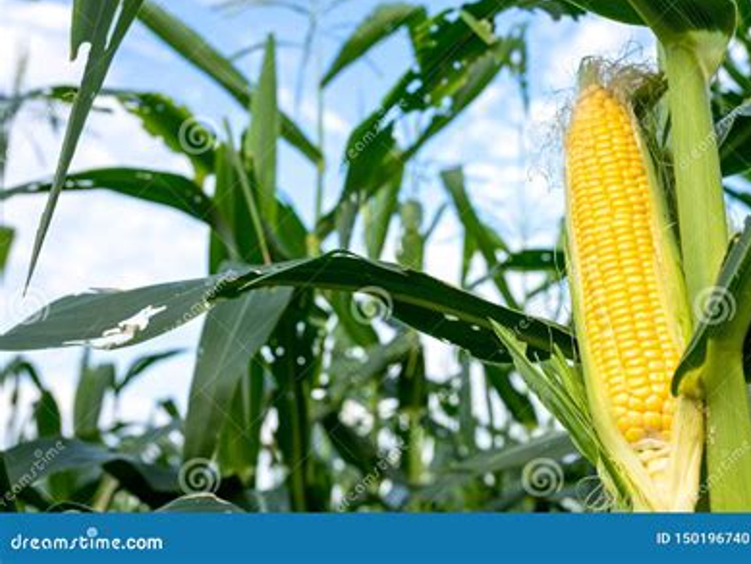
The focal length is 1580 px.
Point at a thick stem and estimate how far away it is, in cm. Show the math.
Pixel: (695, 172)
Opposite edges: (684, 47), (697, 300)
Size in the image = sqrt((697 - 684)^2 + (300 - 47)^2) = 253 px
True size: about 11.6 cm
Distance from the camera = focal length * true size / size in the image = 1580 * 11.6 / 253 = 72.4 cm
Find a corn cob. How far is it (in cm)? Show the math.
Pixel: (628, 300)
Opposite edges: (589, 60), (663, 508)
Size in the image = sqrt((663 - 589)^2 + (508 - 60)^2) = 454 px
True size: about 21.4 cm
Distance from the camera = focal length * true size / size in the image = 1580 * 21.4 / 454 = 74.5 cm
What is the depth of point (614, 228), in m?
0.763
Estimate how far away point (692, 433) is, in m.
0.717
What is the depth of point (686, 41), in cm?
75.7
